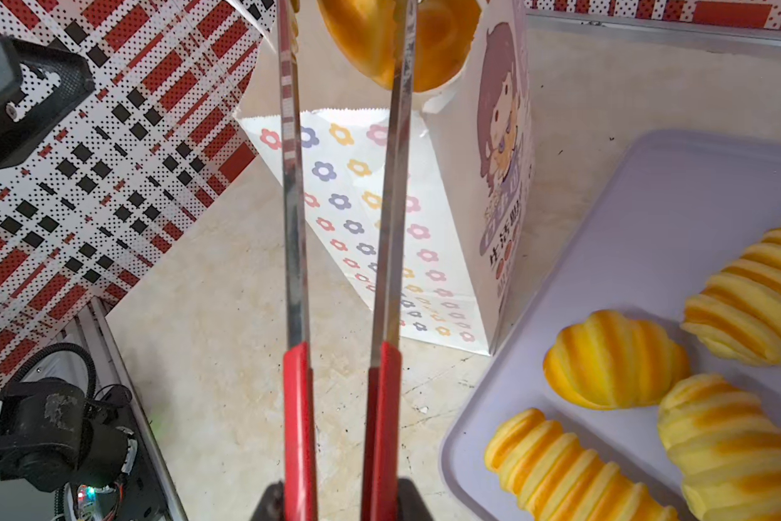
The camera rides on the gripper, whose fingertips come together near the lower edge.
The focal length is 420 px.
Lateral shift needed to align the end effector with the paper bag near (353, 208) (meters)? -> 0.012 meters right
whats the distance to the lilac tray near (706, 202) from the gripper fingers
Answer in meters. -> approx. 0.428 meters
